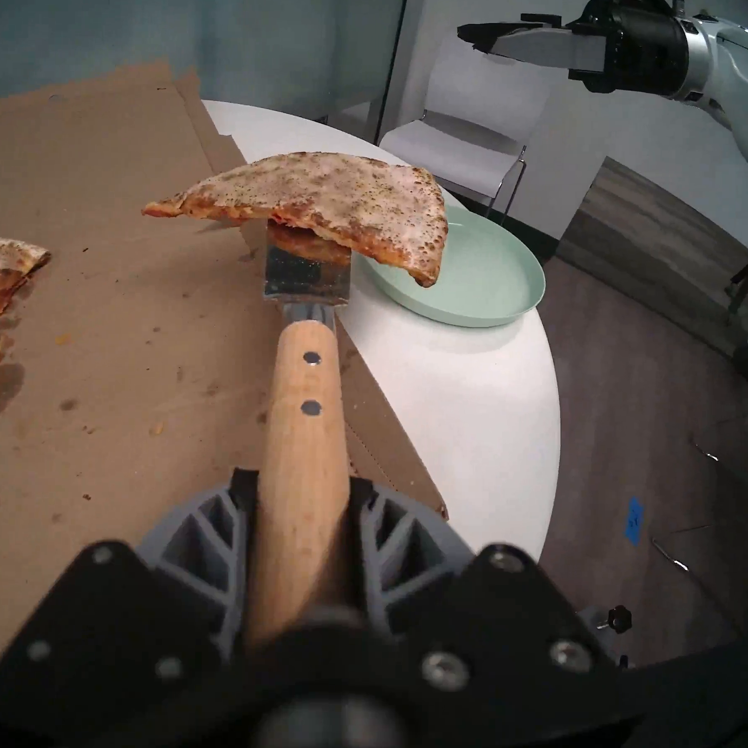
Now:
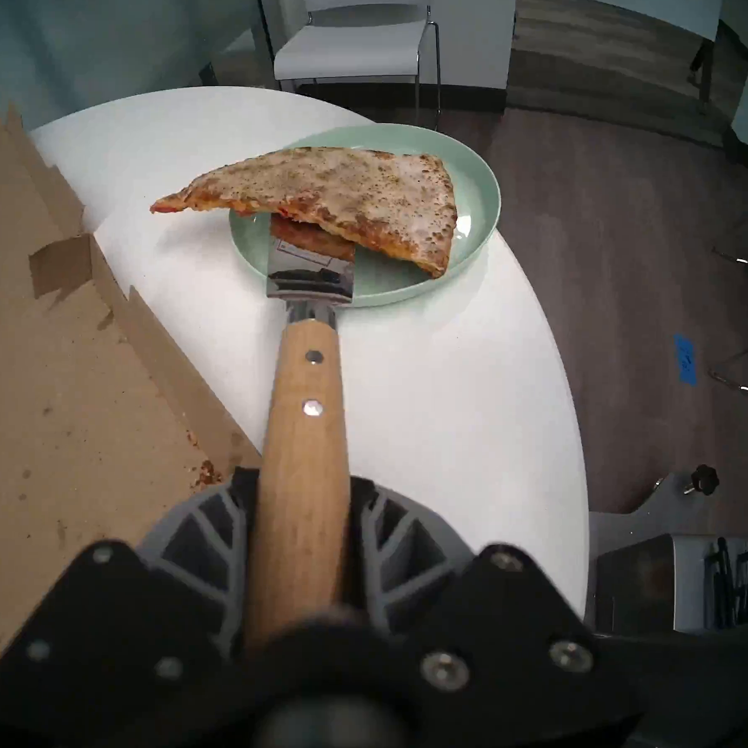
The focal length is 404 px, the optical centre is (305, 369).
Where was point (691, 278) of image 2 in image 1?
[663, 456]
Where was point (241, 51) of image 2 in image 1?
[354, 118]
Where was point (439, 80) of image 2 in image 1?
[507, 211]
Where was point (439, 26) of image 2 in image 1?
[527, 166]
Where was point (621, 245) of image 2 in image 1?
[610, 406]
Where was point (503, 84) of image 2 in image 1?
[559, 235]
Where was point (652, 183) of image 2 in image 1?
[657, 365]
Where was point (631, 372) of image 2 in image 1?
[584, 513]
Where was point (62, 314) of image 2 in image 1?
[209, 238]
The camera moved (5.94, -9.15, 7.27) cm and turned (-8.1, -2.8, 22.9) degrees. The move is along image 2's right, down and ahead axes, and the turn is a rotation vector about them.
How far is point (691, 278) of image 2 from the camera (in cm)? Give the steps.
Match in image 1: (663, 456)
Lens distortion: too large to triangulate
Estimated depth ≈ 104.4 cm
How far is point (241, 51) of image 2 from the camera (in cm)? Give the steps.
Match in image 1: (354, 118)
Lens distortion: too large to triangulate
Estimated depth ≈ 158.1 cm
